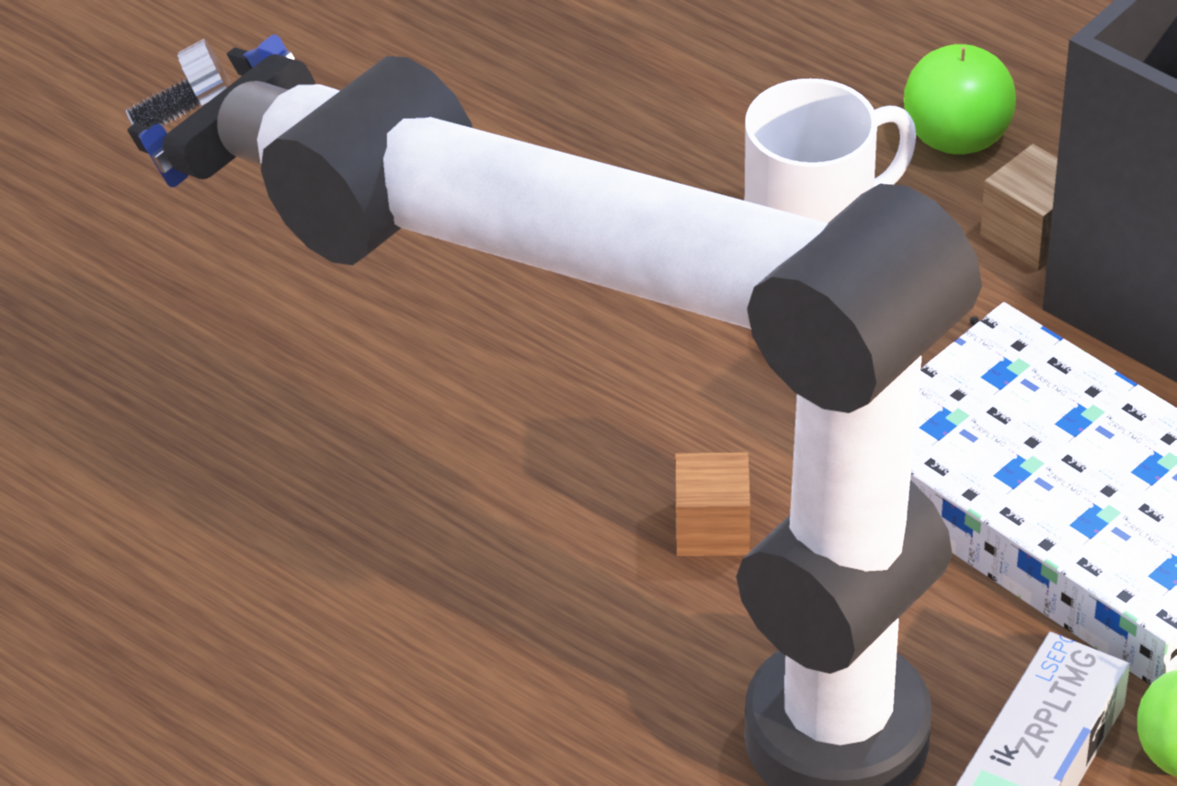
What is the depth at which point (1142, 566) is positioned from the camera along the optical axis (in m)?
1.975

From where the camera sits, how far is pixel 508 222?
1770 millimetres

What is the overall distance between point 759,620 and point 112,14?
794mm

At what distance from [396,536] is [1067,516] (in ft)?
1.289

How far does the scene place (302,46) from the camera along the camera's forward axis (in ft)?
7.795

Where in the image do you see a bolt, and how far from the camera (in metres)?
[185, 93], 2.019 metres

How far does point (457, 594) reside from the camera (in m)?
2.032

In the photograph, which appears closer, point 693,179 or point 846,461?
point 846,461

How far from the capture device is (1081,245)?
2.122m

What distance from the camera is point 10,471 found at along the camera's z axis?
2107mm

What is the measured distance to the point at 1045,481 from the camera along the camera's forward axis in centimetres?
202.2

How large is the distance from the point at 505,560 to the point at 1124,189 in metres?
0.427

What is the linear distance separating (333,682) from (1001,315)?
468 millimetres

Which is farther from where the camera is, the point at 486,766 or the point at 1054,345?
the point at 1054,345

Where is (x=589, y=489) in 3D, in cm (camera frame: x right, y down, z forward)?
(0.1, 5.7, 208.7)

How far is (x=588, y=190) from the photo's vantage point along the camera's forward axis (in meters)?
1.749

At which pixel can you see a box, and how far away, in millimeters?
(1056, 483), 2021 millimeters

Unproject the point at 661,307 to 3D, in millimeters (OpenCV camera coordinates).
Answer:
(46, -53, 2192)
